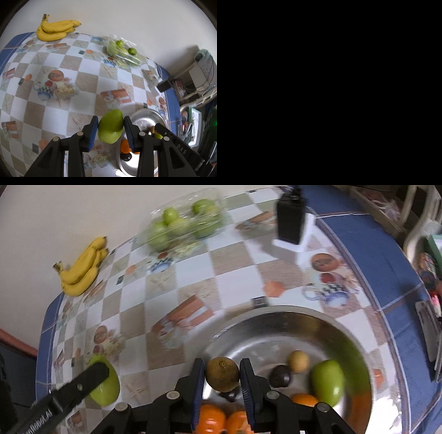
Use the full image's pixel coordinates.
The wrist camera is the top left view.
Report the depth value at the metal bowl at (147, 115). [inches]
10.1 inches.
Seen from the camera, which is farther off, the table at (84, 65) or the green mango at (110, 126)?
The table.
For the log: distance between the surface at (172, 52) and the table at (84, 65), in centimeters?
54.1 centimeters.
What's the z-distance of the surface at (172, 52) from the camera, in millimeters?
376 millimeters.
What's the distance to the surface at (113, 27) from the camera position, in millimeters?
306 millimeters.
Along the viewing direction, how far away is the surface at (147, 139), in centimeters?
6.4 centimeters.
